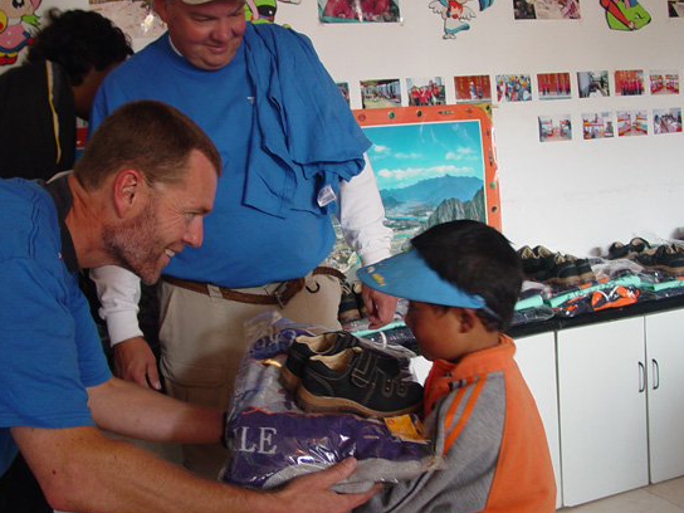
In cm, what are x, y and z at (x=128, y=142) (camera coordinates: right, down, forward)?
(-40, -21, 115)

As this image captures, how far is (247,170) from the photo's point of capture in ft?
5.46

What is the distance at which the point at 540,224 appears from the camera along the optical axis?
307cm

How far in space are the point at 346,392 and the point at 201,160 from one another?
1.76 ft

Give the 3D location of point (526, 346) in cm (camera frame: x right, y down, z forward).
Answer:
(73, 36, 248)

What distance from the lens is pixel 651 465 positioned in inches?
108

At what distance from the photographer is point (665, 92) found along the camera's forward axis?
3322mm

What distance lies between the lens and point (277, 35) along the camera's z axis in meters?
1.81

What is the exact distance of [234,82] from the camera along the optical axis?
173 centimetres

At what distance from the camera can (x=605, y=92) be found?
317 cm

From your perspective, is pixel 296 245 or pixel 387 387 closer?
pixel 387 387

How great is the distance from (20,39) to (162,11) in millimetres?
827

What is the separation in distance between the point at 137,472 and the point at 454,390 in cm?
61

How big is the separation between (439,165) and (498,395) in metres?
1.76

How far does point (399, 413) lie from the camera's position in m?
1.26

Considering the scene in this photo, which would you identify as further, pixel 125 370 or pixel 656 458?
pixel 656 458

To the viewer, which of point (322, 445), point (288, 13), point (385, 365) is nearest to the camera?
point (322, 445)

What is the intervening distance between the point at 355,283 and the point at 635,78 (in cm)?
190

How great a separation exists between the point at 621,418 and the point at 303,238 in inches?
68.3

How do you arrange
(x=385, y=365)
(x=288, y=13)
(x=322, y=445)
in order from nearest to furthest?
(x=322, y=445)
(x=385, y=365)
(x=288, y=13)

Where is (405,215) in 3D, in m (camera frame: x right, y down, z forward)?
(0.29, -0.18, 2.80)

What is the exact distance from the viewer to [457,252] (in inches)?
50.2

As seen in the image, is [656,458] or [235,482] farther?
[656,458]
